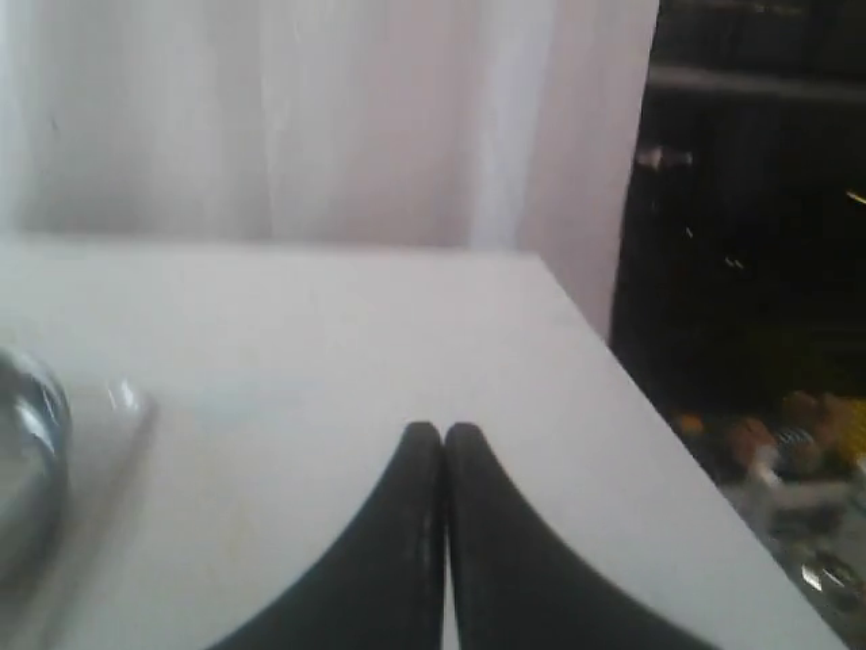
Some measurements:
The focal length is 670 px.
Prompt: Relative to the hand, does the rounded steel bowl at <34, 409> fall on the left or right?
Response: left

Prompt: Distance, please: fingertips to the white tray at <112, 413>.
Response: approx. 0.403 m

Prompt: Would the gripper still be short of the rounded steel bowl at <34, 409> after advancing 0.4 m in the direction it points?
Response: no

